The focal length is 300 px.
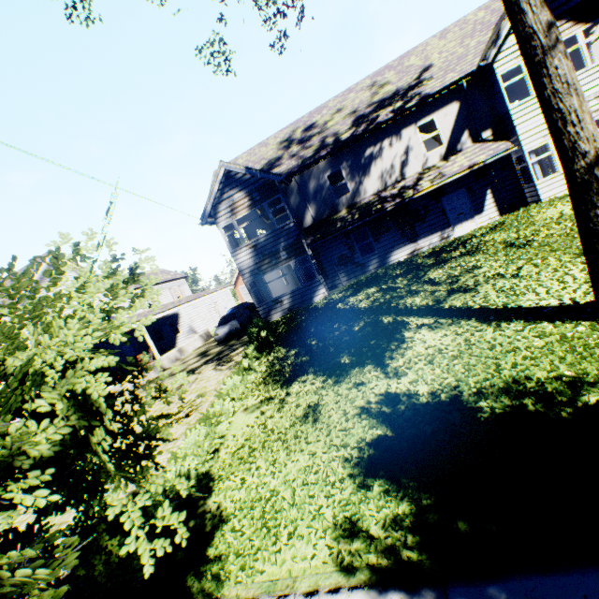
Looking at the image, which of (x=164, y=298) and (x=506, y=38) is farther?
(x=164, y=298)

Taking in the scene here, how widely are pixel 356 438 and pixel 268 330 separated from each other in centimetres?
930

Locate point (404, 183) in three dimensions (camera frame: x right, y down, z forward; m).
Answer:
(5.41, -5.94, 15.40)

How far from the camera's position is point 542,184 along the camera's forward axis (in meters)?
13.6

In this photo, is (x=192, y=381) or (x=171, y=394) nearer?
(x=171, y=394)

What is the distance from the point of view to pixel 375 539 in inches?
153

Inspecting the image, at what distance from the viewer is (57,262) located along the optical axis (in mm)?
1869

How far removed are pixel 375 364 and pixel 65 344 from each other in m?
6.69

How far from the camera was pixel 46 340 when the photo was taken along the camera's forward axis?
190 centimetres

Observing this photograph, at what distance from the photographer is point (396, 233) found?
16.3 metres

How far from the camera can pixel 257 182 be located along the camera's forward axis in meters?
16.2

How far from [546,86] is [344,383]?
6.84 m

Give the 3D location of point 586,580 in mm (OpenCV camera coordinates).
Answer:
(2570, 2520, 2684)

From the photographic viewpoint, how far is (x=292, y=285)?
27344 mm

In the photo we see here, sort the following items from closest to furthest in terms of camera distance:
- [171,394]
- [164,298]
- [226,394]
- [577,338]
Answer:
[171,394], [577,338], [226,394], [164,298]

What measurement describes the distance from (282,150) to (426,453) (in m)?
18.9

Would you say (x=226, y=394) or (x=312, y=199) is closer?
(x=226, y=394)

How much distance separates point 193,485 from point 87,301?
639 cm

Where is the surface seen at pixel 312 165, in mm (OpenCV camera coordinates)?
(682, -7252, 16172)

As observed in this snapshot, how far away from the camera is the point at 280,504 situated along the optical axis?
5.12m

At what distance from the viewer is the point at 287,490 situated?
5.33 metres

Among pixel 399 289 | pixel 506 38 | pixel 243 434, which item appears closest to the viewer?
pixel 243 434

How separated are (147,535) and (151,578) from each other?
0.72 m
